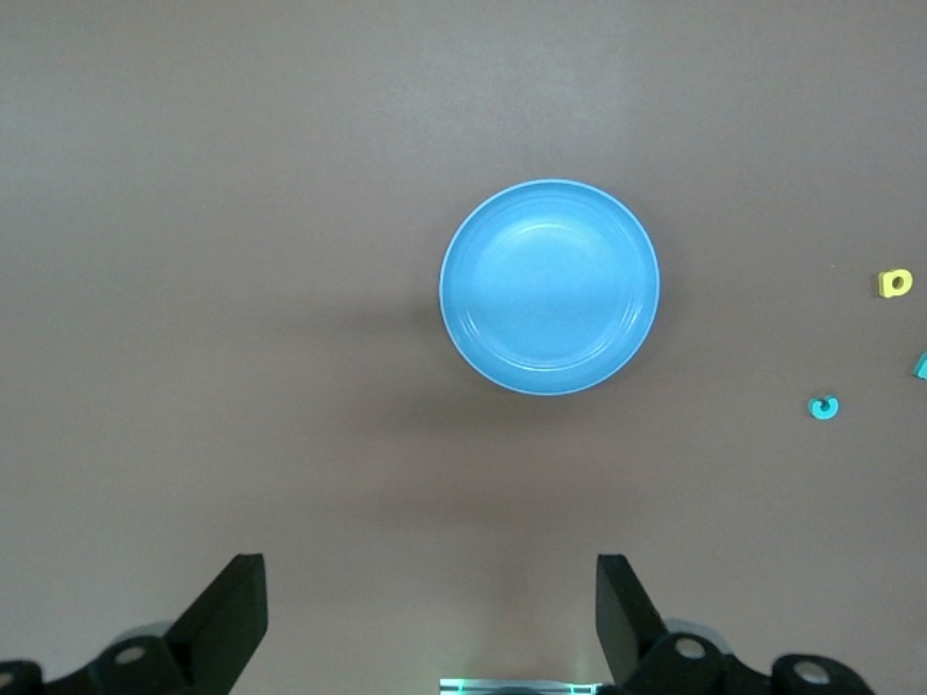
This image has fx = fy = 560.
In the gripper's own frame, what is the left/right and up/down move toward the blue plate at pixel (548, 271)? Roughly is fine.
Answer: right 0.08 m, up 0.11 m
How far should I advance the hand so its fingertips are level with the blue plate? Roughly is fine.
Answer: 0.37 m
